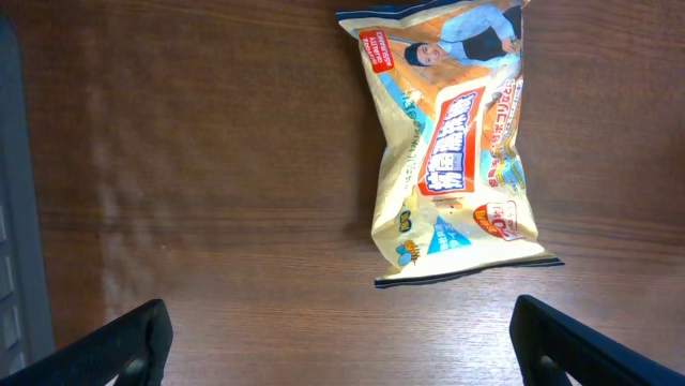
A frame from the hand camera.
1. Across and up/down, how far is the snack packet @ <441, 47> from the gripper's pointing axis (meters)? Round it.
0.06 m to the right / 0.06 m up.
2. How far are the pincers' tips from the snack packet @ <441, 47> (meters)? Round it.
0.19 m.
